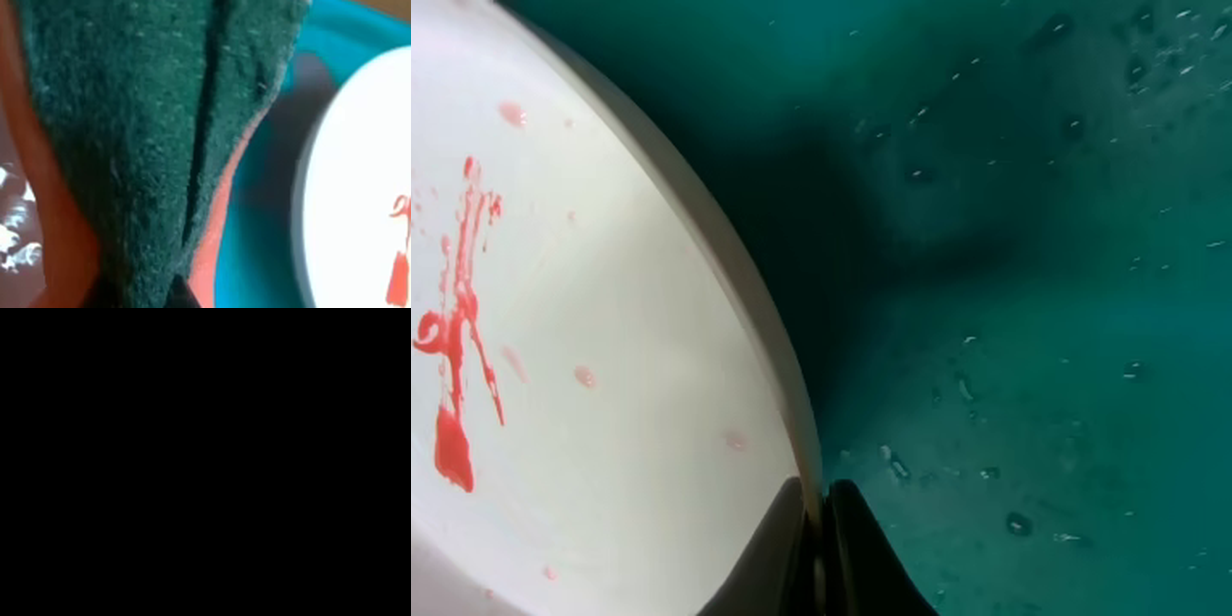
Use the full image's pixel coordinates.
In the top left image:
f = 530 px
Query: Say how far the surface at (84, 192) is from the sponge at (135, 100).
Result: 0.7in.
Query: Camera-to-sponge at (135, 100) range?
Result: 3.2in.
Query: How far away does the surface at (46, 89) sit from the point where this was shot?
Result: 3.2in.
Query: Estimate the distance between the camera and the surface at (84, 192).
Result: 3.2in.
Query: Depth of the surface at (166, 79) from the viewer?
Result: 3.3in.
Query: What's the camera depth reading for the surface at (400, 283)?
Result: 11.6in.
